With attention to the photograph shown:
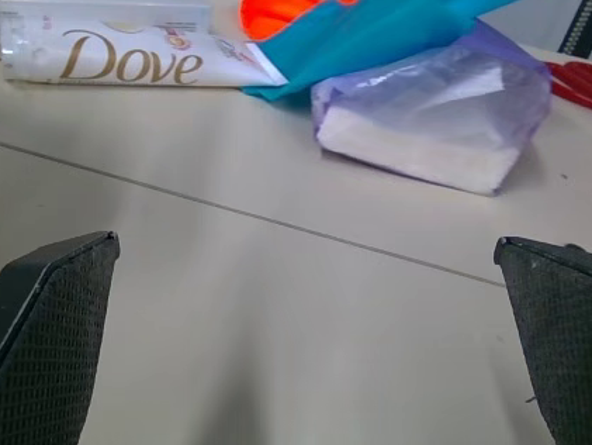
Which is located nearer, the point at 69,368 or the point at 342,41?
the point at 69,368

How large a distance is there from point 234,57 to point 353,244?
155 mm

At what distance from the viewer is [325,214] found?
23.2 centimetres

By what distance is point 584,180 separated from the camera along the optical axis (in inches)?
12.13

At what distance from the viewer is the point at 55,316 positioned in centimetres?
7.0

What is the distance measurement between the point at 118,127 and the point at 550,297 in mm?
221

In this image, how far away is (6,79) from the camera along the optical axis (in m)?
0.275

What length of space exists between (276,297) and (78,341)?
108 mm

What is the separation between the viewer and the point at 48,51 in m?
0.278

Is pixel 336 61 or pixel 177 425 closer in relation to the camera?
pixel 177 425

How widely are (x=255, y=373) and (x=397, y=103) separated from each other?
6.03 inches

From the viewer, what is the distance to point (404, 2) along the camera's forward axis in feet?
0.861

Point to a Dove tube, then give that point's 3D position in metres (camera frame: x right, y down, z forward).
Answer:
[134, 54], at (-0.089, -0.092, 0.298)

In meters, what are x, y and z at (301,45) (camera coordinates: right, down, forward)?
(0.003, -0.103, 0.326)

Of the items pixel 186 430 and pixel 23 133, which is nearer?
pixel 186 430

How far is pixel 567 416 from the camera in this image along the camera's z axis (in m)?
0.081

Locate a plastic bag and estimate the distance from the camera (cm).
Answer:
(436, 120), 26.2 cm

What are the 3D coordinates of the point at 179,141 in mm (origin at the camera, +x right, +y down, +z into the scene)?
(-56, -39, 261)

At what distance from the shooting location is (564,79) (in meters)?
0.451
